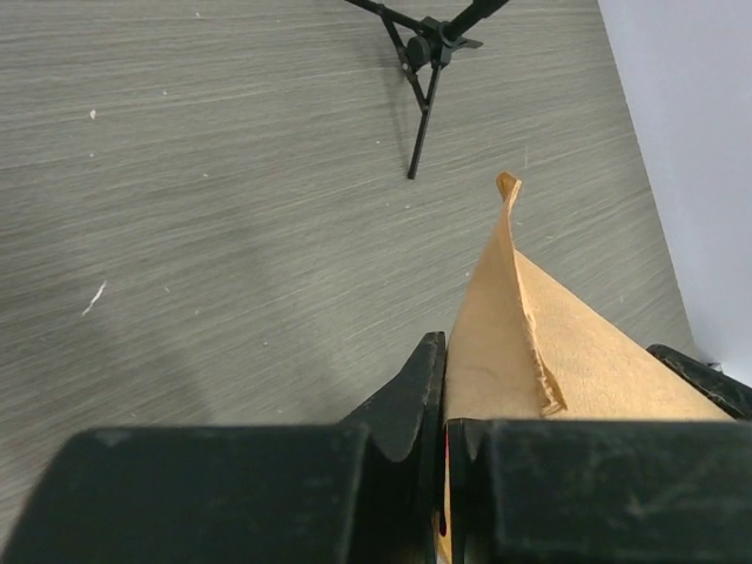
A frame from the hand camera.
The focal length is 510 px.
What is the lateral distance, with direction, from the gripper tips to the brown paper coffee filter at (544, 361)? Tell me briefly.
Maybe 2.2 cm to the right.
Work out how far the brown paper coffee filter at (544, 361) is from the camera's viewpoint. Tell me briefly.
10.8 cm, roughly.
